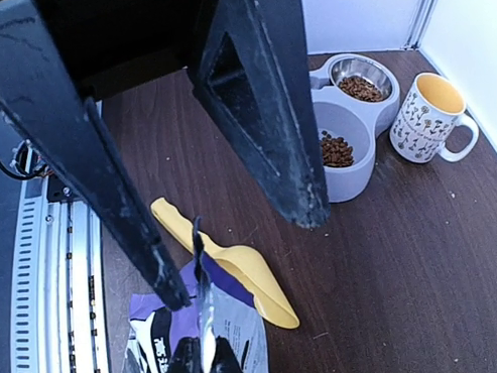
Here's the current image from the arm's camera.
How far ahead along the tool axis is the grey double bowl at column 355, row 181 from the TCP?
Answer:
approximately 320 mm
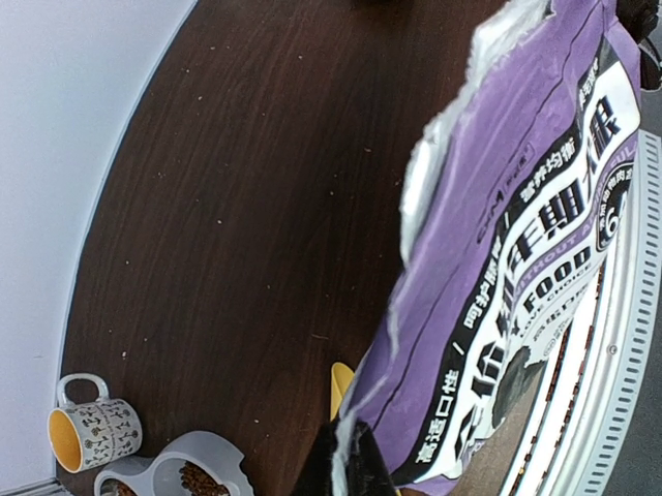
How far ahead along the tool axis is the bowl at column 209, row 452 from the TCP?
Answer:
approximately 156 mm
